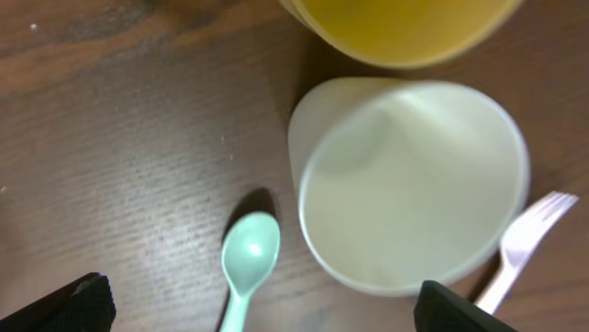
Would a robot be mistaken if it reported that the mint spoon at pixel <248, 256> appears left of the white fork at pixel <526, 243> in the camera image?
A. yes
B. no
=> B.
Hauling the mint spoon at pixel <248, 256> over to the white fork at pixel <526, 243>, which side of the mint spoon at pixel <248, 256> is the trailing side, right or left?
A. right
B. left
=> B.
